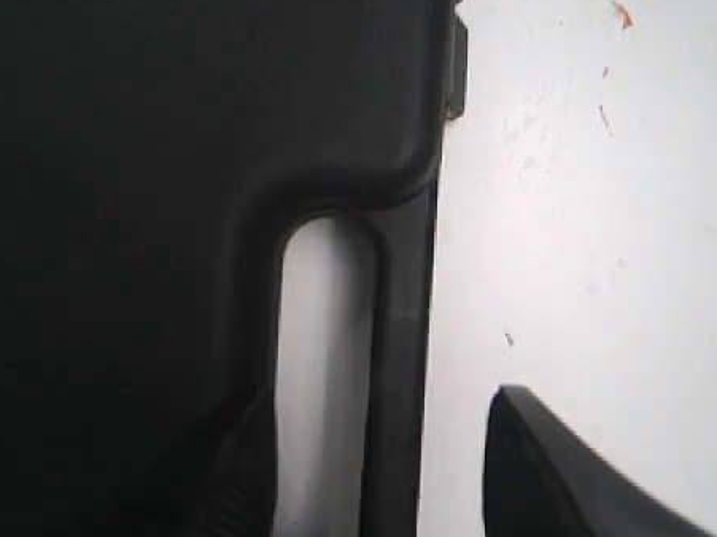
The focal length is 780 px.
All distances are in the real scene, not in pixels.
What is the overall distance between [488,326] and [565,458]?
0.450 feet

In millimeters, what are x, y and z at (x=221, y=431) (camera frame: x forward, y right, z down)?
(99, -17, 20)

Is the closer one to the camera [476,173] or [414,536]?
[414,536]

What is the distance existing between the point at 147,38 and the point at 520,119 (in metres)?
0.110

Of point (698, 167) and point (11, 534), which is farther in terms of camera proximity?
point (698, 167)

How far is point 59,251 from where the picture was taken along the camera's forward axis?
0.172 metres

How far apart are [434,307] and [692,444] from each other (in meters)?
0.086

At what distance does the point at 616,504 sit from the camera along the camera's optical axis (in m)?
0.082

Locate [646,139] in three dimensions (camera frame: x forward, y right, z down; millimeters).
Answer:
(230, 85, -38)

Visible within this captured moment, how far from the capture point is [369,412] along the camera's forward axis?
19.1cm

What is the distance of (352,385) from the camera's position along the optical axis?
22.7cm

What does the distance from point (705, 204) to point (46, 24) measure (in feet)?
0.599

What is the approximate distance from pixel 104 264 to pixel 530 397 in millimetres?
102

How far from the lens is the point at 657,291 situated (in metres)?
0.231

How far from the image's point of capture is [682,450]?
23.1cm

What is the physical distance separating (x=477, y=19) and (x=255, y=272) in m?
0.105

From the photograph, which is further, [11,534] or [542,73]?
[542,73]

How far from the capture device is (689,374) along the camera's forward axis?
0.231 metres

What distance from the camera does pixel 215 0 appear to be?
0.171 metres

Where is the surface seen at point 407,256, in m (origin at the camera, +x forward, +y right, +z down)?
(0.190, 0.012, -0.003)

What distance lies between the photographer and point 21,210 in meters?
0.172
